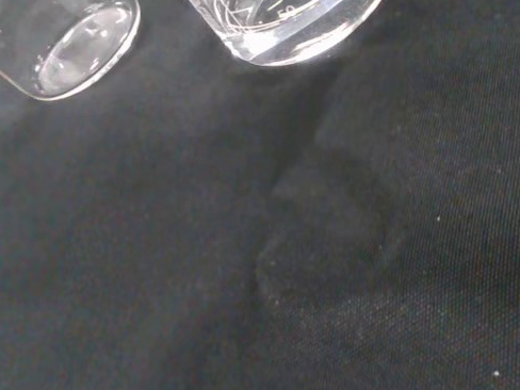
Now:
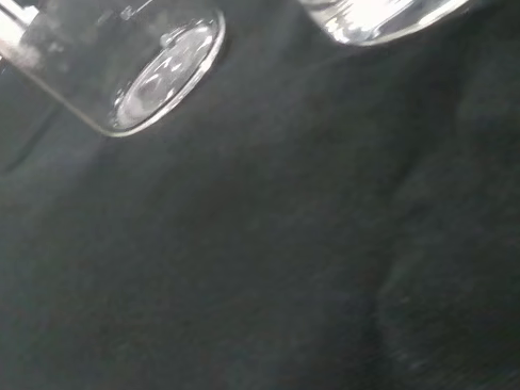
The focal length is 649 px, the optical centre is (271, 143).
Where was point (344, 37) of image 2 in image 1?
[240, 55]
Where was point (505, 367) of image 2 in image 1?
[325, 306]
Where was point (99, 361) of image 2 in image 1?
[49, 292]
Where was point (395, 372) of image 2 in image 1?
[264, 307]
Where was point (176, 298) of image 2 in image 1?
[110, 249]
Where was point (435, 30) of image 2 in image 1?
[306, 68]
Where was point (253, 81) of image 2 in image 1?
[166, 74]
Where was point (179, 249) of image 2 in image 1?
[110, 211]
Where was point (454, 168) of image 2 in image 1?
[309, 179]
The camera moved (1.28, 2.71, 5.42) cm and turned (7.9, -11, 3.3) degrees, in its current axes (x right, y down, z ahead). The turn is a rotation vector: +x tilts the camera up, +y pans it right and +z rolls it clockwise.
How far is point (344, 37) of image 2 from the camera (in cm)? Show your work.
In image 1: (240, 55)
Lens distortion: small
With the camera's turn undone = (240, 55) rotated by (-7.9, 11, -3.3) degrees = (363, 143)
Parallax in y = 143 - 37 = 106 px
Pixels from centre = 143 - 143 = 0 px
Depth = (focal length * move down - pixels from centre * move ahead) / parallax = (649 * 2.71 - 0 * 5.42) / 106 = (1758.79 - 0) / 106 = 1758.79 / 106 = 16.6 cm
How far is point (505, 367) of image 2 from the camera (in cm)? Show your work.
In image 1: (325, 306)
Lens distortion: small
With the camera's turn undone = (325, 306) rotated by (-7.9, 11, -3.3) degrees = (473, 406)
Parallax in y = 406 - 367 = 39 px
Pixels from centre = 406 - 143 = 263 px
Depth = (focal length * move down - pixels from centre * move ahead) / parallax = (649 * 2.71 - 263 * 5.42) / 39 = (1758.79 - 1425.46) / 39 = 333.33 / 39 = 8.5 cm
